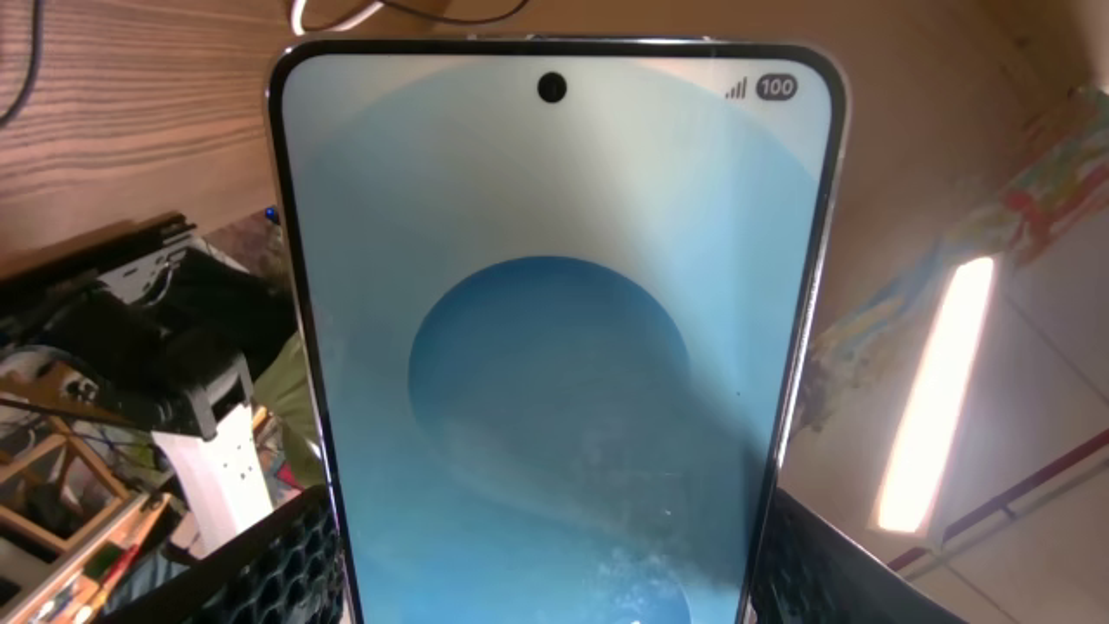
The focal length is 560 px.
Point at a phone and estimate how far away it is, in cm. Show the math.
Position in the image: (557, 193)
Endpoints: (302, 331), (806, 331)
Span in the image = 806 - 302 = 504 px
Actual span ≈ 7.3 cm
Depth = focal length × actual span / span in the image = 560 × 7.3 / 504 = 8.1 cm
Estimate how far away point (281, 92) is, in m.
0.070
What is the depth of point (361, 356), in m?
0.083
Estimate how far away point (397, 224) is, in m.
0.077
